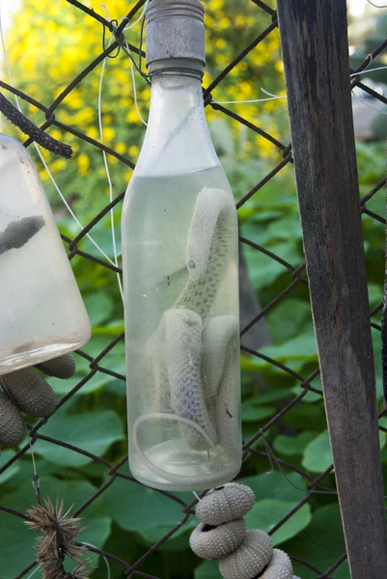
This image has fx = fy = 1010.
How much jaw opening does the bottle neck @ column 177, row 123 require? Answer in cm. Leave out the unit.
Answer: 3.7
I'm wondering how far the bottle neck @ column 177, row 123 is from the bottle base @ column 182, row 467. Answer in cm. Leave out the unit.
Answer: 22.5
How far does the bottle base @ column 182, row 467 extend at its longest? Answer in cm. Leave out the unit.
Answer: 7.3
Measure longest side of the bottle neck @ column 177, row 123. Answer in cm. Leave out the unit.
Answer: 7.1
